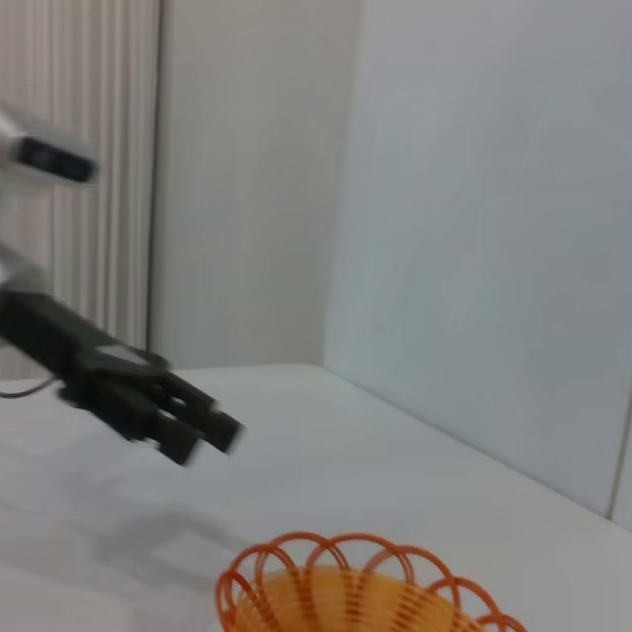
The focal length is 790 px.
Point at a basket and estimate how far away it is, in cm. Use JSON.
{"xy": [320, 595], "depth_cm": 38.6}
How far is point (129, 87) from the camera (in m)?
1.89
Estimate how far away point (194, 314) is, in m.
1.72
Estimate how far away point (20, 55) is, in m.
1.76
